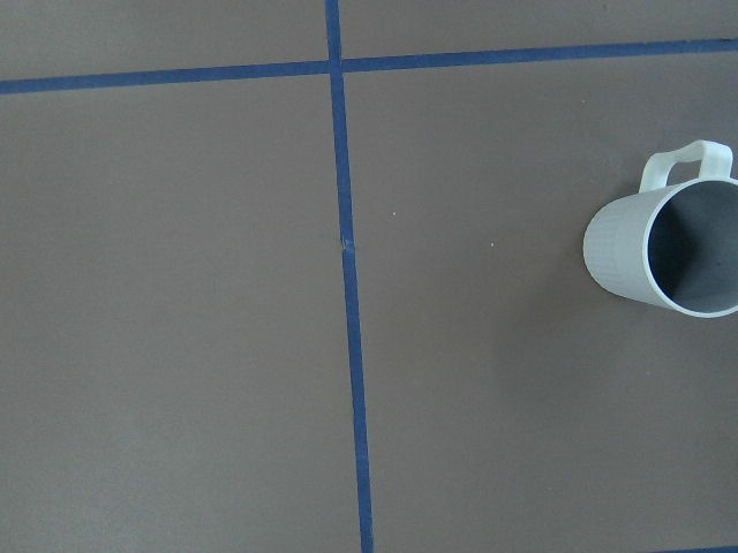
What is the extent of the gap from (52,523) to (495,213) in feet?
1.383

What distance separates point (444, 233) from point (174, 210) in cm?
20.6

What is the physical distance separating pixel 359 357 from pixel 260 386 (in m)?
0.080

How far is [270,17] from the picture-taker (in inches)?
15.73

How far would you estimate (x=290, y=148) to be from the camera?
40.5 cm

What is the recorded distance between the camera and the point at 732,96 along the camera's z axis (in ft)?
1.329

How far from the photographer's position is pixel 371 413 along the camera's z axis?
0.417 meters

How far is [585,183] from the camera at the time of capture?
40.8cm

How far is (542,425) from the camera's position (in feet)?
1.372

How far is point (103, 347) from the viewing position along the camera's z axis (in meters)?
0.412

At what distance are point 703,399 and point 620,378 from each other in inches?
2.69

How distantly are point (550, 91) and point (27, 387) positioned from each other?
0.460 m

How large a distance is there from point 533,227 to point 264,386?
0.786 feet

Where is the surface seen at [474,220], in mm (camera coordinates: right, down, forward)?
(80, -45, 409)

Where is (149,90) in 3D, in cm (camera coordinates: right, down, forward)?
(-16.5, -14.2, 40.2)

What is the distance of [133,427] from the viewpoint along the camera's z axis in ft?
1.363

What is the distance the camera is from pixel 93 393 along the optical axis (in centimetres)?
41.4

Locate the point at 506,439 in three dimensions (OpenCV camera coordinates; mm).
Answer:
(107, 125, 419)
